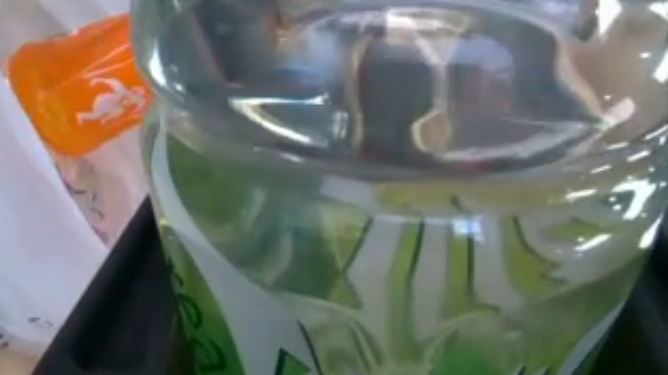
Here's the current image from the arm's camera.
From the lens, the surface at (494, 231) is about 7 cm away.
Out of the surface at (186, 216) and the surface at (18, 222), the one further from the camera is the surface at (18, 222).
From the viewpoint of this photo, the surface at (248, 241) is 8 cm away.
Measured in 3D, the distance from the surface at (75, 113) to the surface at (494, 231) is 35 cm.
